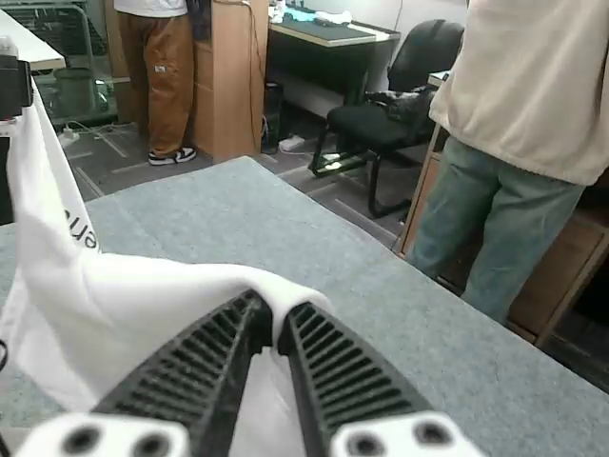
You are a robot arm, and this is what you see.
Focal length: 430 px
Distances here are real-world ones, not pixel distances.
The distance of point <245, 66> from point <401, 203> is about 1.1 m.
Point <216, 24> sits 2.0 m from the camera.
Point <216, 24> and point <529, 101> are 1.6 m apart.
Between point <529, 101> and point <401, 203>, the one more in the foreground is point <529, 101>.
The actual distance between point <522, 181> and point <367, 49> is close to 1.6 m.
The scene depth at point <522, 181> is 1.0 m.
